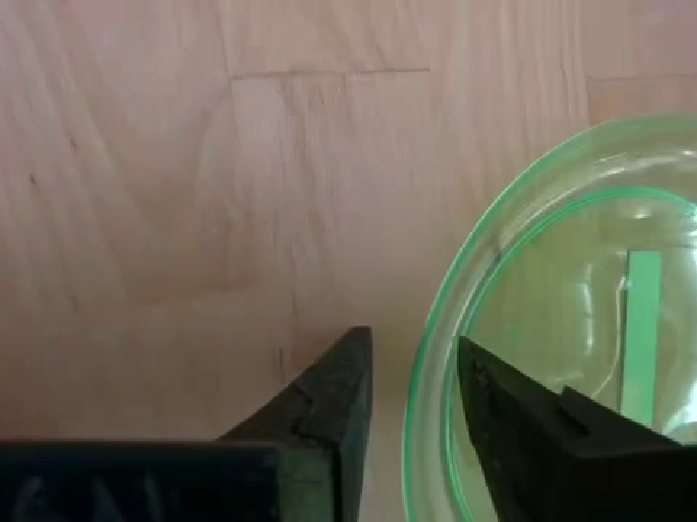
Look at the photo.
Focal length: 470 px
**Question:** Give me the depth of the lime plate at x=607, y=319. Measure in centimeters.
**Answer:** 12.8 centimeters.

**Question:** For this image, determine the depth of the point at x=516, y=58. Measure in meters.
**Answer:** 0.115 meters.

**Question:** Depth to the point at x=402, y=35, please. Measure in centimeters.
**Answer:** 10.6 centimeters.

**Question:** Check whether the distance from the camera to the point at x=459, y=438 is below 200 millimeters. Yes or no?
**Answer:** Yes.

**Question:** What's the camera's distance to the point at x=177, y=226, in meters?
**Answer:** 0.095 meters.

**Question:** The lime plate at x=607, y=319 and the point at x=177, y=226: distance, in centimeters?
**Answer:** 11.3 centimeters.

